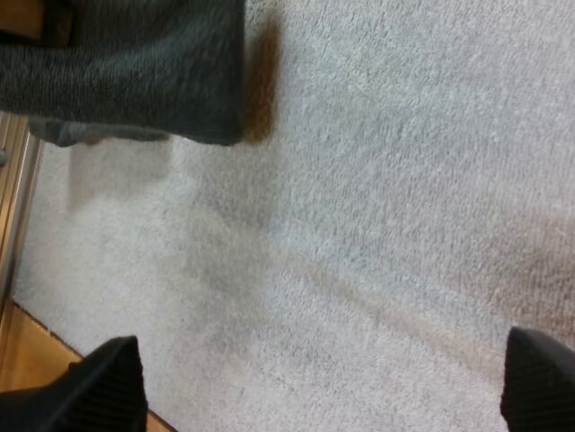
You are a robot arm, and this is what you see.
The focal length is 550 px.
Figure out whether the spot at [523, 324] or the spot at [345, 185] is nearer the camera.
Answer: The spot at [523, 324]
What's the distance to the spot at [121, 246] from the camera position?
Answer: 44.4 cm
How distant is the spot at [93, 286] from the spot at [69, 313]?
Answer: 4.6 cm
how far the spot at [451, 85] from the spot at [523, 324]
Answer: 11.8 cm
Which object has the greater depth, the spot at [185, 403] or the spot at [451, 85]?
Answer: The spot at [185, 403]
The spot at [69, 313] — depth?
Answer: 48.8 cm
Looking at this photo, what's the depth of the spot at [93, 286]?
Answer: 46.6 cm
